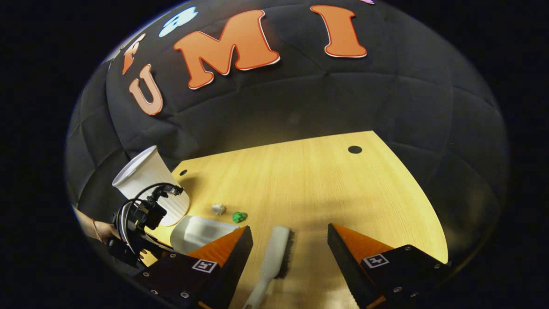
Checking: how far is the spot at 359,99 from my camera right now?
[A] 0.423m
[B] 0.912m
A
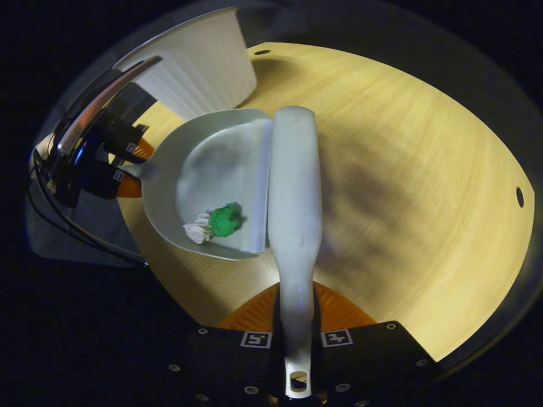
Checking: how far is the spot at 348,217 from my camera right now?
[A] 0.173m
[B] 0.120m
A
